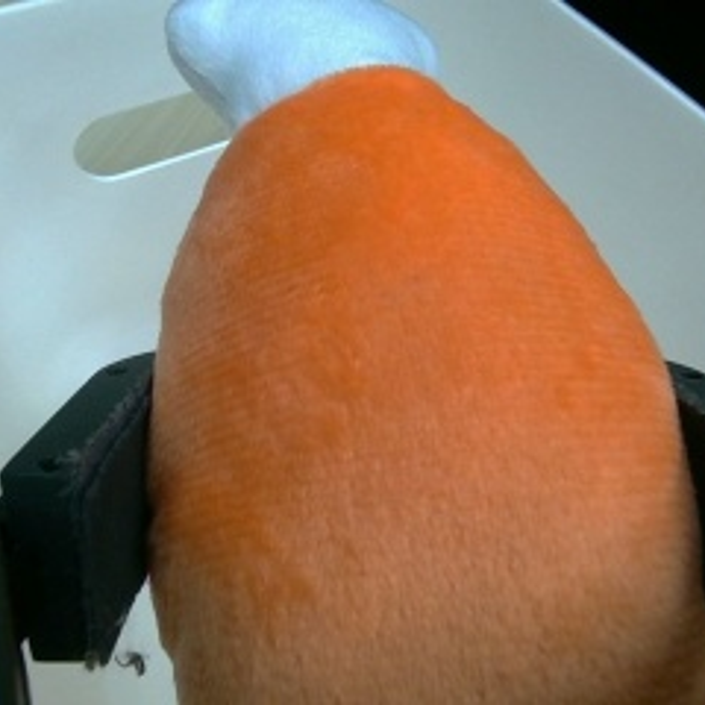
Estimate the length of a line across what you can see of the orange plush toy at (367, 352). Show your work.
Physical size ≈ 5.7 cm
Edge pixels: (160, 352), (656, 352)
Apparent size = 656 − 160 = 496 px
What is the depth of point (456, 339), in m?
0.06
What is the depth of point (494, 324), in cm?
6.2
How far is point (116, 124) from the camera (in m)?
0.33
